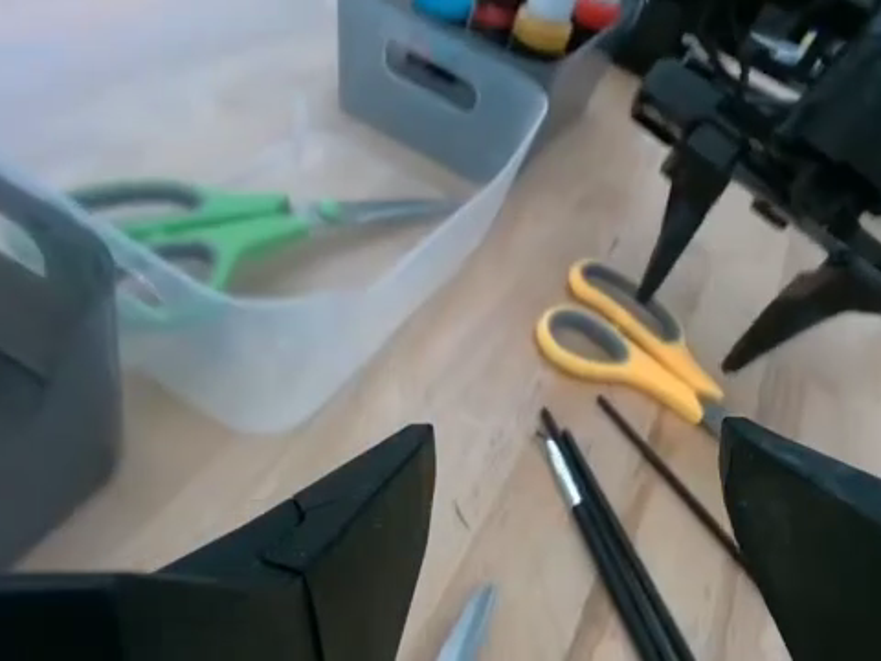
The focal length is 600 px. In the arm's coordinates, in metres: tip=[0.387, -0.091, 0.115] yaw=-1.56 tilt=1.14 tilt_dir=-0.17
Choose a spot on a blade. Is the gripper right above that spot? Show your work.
Blade: at (461, 623)
Spot straight below the gripper: (415, 637)
Gap right in the image ≈ 0.015 m
Gap up in the image ≈ 0.006 m
Image right, in the arm's axes = (cos(yaw), sin(yaw)) = (cos(-1.56), sin(-1.56)) = (0.011, -1.000)
Image up, in the arm's axes = (-sin(yaw), cos(yaw)) = (1.000, 0.011)
Move = gap right × image right + gap up × image up = 0.015 × (0.011, -1.000) + 0.006 × (1.000, 0.011) = (0.006, -0.015) m
Goal = tip + move = (0.387, -0.091) + (0.006, -0.015) = (0.393, -0.106) m
Distance to move = √(0.006² + (-0.015)²) = 0.016 m
Lined up (within 0.02 m)? 0.016 < 0.02, so yes
